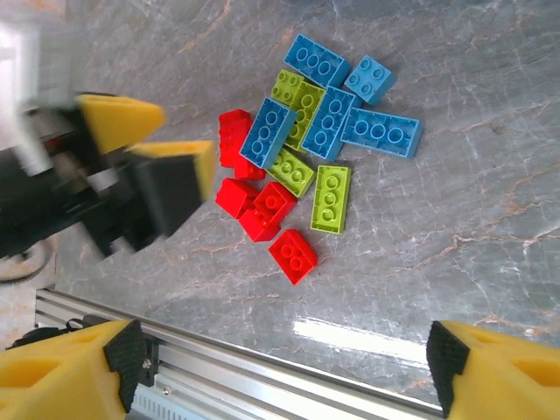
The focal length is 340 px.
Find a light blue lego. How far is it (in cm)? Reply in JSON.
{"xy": [316, 61], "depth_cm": 34.2}
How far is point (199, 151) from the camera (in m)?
0.21
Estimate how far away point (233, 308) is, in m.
0.41
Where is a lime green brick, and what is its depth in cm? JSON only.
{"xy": [333, 178], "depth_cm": 33.3}
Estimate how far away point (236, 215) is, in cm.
37.2
